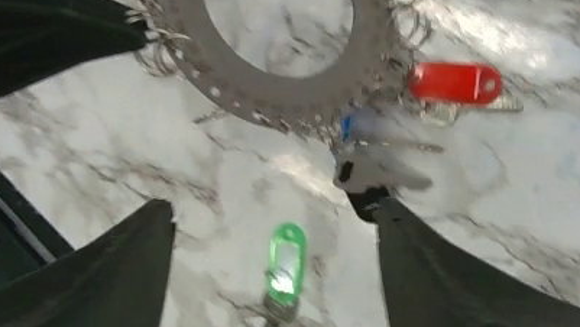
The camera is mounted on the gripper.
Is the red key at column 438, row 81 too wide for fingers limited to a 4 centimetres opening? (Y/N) N.
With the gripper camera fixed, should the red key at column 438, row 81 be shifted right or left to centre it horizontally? Left.
